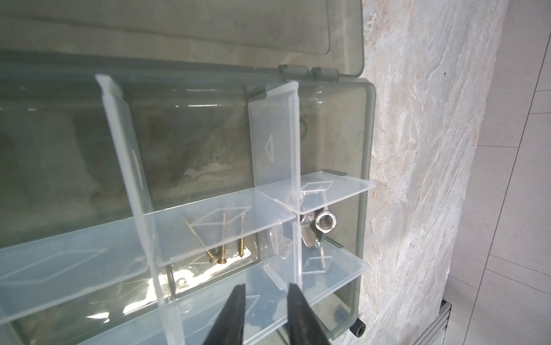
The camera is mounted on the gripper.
Input: In this picture, how far from the camera is pixel (x=456, y=222)? Answer in cm.
Output: 42.8
Input: Work out whether pixel (x=451, y=112) or pixel (x=409, y=128) is the more distant one.
Output: pixel (x=451, y=112)
Input: So how far away from us is pixel (x=413, y=284) in this picture? Answer in cm.
Output: 37.8
Input: pixel (x=405, y=229) or pixel (x=447, y=327) nearer to camera
Output: pixel (x=405, y=229)
Input: Could you estimate how far pixel (x=348, y=219) is from the camera? Answer in cm.
Output: 16.8
Input: distance from pixel (x=456, y=222) to pixel (x=413, y=284)? Answer in cm.
Output: 17.7
Input: How far is pixel (x=409, y=128) to pixel (x=348, y=219)? Answer in cm.
Output: 17.8
